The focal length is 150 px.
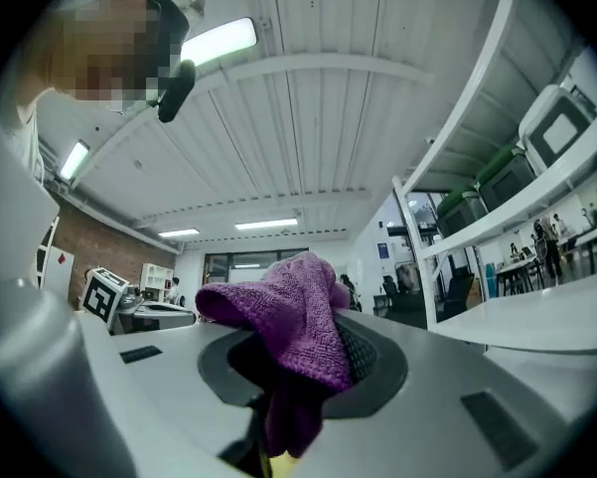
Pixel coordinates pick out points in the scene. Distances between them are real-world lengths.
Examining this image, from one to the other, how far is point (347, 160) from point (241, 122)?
4.652 feet

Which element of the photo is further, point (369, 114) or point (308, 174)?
point (308, 174)

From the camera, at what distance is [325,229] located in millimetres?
4125

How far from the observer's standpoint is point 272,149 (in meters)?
1.69

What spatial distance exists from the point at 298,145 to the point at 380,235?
374.5cm

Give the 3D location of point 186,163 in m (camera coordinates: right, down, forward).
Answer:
(-1.601, -1.054, 1.717)

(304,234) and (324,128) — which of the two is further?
(304,234)

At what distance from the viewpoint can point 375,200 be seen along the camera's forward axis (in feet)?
7.87

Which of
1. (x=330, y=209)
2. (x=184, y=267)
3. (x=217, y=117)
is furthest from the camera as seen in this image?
(x=184, y=267)

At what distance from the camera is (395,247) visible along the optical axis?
4.08m

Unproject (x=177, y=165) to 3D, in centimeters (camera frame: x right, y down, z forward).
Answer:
(-176.8, -104.7, 171.4)

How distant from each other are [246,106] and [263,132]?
34.8 cm

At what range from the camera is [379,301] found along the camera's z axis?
3369mm

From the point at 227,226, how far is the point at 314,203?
2.40 metres

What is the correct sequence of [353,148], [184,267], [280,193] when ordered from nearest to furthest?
[353,148] → [280,193] → [184,267]

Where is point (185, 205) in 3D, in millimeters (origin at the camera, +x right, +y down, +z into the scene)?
(-2320, -672, 2637)

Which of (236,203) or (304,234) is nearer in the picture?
(236,203)

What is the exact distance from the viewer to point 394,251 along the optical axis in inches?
158.79

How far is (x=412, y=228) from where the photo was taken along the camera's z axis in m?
0.81

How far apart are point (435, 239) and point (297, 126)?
570.6 centimetres

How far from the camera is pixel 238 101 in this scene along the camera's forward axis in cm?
109.4

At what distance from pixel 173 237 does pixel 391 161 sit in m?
5.74

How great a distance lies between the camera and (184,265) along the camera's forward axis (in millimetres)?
4412
